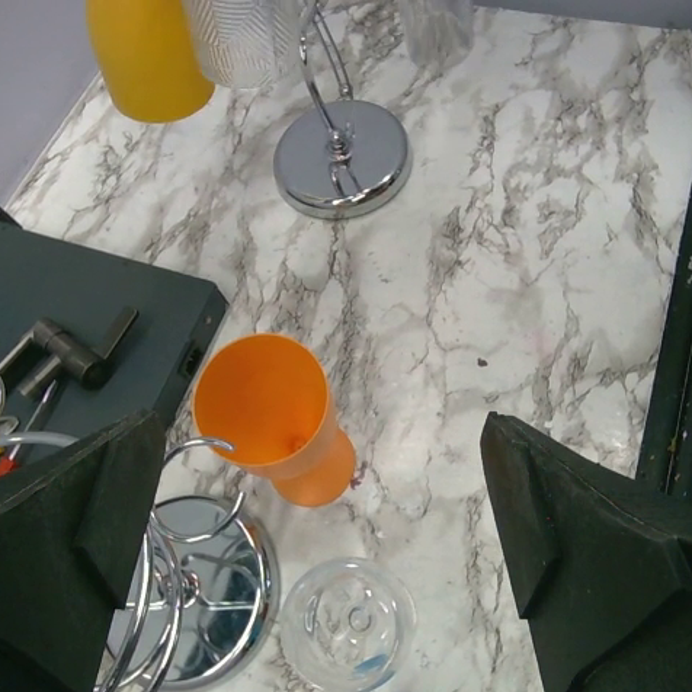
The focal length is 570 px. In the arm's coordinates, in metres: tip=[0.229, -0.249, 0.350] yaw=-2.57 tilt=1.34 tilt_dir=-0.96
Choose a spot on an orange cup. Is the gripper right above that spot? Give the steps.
Orange cup: pixel (269, 438)
Where the gripper would land: (399, 568)
Gap right in the picture ≈ -0.086 m
Gap up in the picture ≈ 0.084 m
Picture right, in the arm's axes = (cos(yaw), sin(yaw)) = (cos(-2.57), sin(-2.57)) = (-0.841, -0.541)
Picture up, in the arm's axes = (-sin(yaw), cos(yaw)) = (0.541, -0.841)
Move = gap right × picture right + gap up × picture up = -0.086 × (-0.841, -0.541) + 0.084 × (0.541, -0.841) = (0.118, -0.024) m
New position = tip + move = (0.229, -0.249) + (0.118, -0.024) = (0.347, -0.273) m
Length of the move = √(0.118² + (-0.024)²) = 0.120 m
Lined up (within 0.02 m)? 0.120 ≥ 0.02, so no
